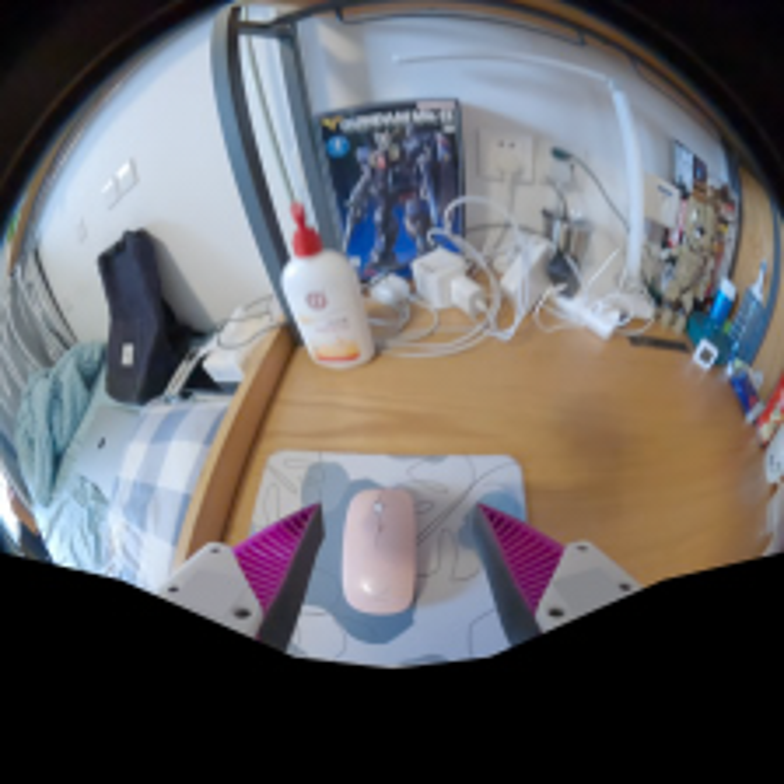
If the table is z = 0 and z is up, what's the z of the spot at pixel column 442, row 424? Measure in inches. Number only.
0.0
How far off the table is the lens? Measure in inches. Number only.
10.8
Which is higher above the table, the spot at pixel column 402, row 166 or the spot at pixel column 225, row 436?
spot at pixel column 402, row 166
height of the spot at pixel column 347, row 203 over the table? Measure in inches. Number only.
6.0
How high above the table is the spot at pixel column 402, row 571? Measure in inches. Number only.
1.2
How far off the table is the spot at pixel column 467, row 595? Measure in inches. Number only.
0.0
